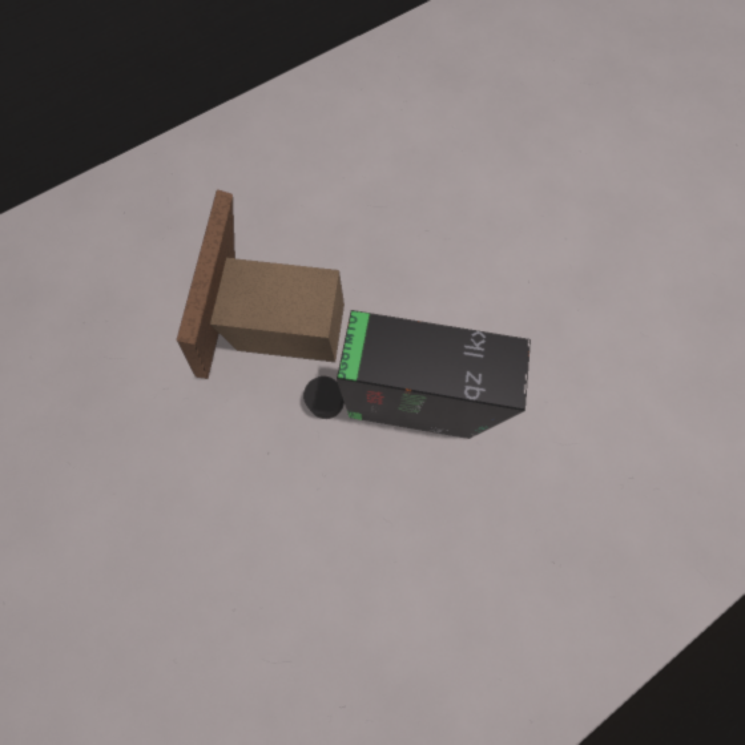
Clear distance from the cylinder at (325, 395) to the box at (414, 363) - 0.5 centimetres
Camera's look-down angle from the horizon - 74 degrees
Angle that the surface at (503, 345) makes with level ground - 0 degrees
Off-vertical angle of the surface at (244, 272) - 90 degrees
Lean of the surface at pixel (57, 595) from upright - 90 degrees
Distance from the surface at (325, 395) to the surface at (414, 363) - 9.8 centimetres
